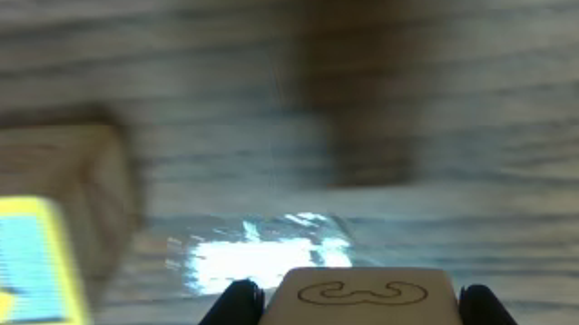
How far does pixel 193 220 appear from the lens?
139 millimetres

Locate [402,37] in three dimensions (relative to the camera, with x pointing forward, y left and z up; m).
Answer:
(0.115, -0.023, 0.025)

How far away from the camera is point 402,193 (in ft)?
0.431

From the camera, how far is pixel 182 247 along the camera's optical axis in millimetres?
143

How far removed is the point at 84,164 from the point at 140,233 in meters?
0.030

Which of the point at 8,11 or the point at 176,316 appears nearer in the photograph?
the point at 8,11

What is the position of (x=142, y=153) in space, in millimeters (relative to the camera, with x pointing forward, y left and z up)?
(133, 31, 2)

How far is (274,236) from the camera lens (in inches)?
5.50

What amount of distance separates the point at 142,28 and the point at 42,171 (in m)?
0.032

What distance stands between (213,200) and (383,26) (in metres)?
0.054

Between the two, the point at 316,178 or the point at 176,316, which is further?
the point at 176,316

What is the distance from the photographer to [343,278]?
0.096 m

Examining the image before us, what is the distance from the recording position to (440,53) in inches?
4.57

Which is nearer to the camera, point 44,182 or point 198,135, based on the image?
point 44,182

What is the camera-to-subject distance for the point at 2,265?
11.1 cm

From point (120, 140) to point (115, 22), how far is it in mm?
26

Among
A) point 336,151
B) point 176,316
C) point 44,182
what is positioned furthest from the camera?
point 176,316

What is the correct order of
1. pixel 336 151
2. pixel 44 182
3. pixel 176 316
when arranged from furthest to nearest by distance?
pixel 176 316 > pixel 336 151 > pixel 44 182

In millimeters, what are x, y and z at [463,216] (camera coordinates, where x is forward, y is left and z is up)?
(133, -40, -13)

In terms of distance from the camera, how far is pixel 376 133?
0.126m

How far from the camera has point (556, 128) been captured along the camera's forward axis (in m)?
0.121

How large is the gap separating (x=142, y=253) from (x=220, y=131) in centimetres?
3.7

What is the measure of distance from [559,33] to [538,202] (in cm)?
4.0
